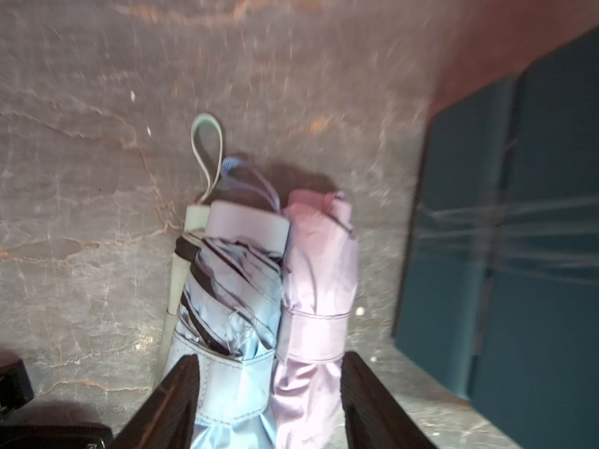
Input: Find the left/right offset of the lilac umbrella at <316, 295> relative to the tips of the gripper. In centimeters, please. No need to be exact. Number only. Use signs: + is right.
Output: 3
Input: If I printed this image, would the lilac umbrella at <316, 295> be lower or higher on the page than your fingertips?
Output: higher
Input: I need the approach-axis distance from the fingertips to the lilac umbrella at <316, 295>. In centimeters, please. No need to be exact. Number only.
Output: 6
